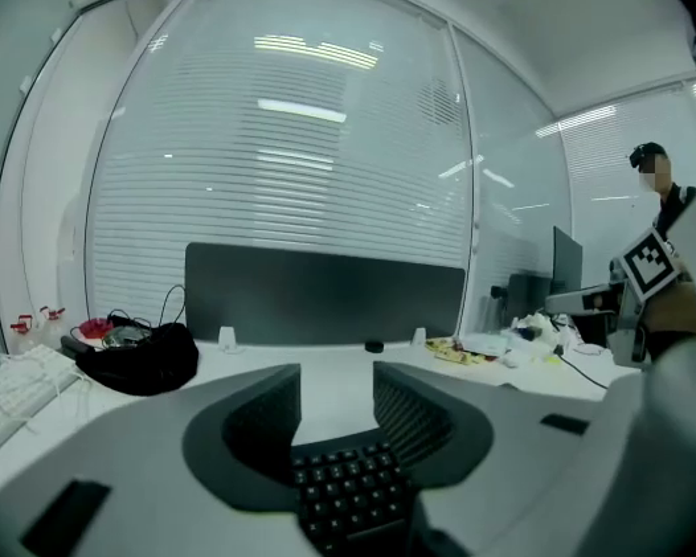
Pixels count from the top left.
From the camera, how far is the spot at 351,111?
0.474 meters
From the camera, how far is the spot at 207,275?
0.392 meters
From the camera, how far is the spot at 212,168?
0.387 meters
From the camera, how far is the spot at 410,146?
0.540 meters
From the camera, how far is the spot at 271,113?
0.411 meters
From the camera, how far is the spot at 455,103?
0.582 meters
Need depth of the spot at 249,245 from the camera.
0.439 meters
